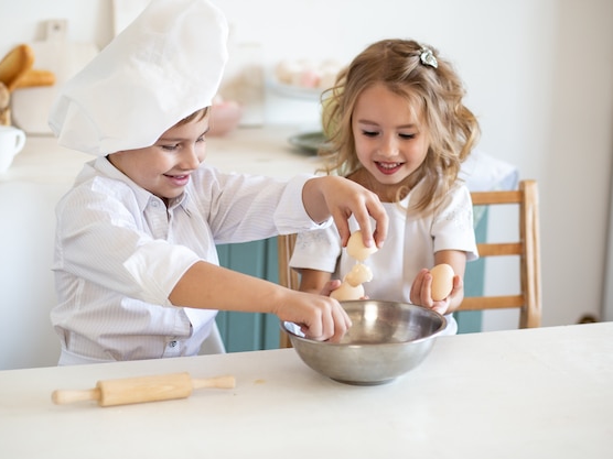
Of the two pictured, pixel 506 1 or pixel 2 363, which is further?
pixel 506 1

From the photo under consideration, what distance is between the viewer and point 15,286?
1.51 m

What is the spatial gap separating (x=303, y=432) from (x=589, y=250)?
2.17 m

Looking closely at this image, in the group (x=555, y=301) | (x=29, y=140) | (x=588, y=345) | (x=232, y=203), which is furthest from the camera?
(x=555, y=301)

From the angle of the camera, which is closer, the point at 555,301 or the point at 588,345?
the point at 588,345

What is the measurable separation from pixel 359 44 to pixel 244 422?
175 centimetres

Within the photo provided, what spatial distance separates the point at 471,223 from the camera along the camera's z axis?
5.51 ft

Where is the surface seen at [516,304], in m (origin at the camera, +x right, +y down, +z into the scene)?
(0.41, 0.14, 1.79)

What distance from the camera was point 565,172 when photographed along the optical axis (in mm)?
2899

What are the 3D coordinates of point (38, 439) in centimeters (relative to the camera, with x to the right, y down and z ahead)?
(-29, 23, 99)

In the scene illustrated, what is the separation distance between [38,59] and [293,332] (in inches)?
59.5

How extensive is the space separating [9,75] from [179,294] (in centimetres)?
135

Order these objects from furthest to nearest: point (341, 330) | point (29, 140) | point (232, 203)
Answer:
1. point (29, 140)
2. point (232, 203)
3. point (341, 330)

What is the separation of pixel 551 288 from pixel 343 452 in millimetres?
2171

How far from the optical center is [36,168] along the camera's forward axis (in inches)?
81.6

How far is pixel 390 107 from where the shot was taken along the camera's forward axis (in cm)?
162

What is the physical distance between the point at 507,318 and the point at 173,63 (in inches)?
78.4

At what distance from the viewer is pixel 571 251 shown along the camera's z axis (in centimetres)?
297

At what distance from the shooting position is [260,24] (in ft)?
8.29

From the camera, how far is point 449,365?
3.94 feet

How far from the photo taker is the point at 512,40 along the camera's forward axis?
8.98 feet

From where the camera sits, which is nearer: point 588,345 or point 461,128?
point 588,345

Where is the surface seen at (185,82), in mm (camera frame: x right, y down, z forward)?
(-160, -195, 1221)
